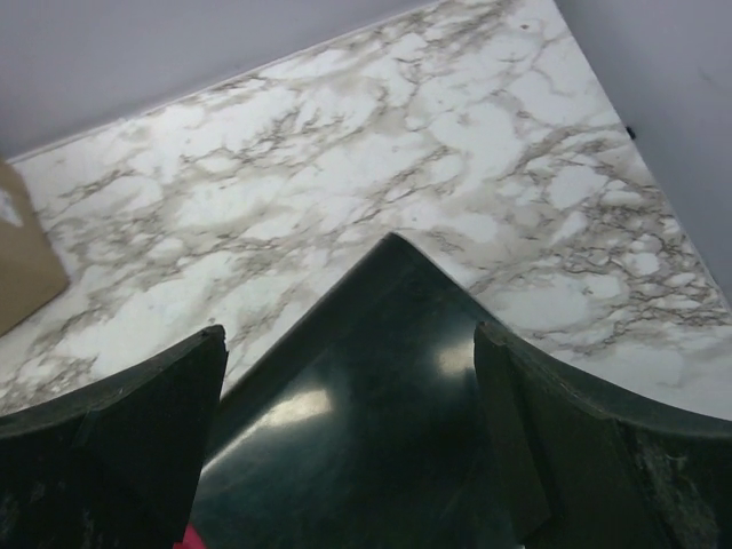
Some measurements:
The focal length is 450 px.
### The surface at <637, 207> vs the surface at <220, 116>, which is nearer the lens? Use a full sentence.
Between the surface at <637, 207> and the surface at <220, 116>, the lens is nearest to the surface at <637, 207>.

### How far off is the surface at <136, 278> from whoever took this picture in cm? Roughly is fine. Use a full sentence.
The surface at <136, 278> has a depth from the camera of 49 cm.

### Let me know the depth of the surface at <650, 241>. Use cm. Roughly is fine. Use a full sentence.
The distance from the camera to the surface at <650, 241> is 41 cm.

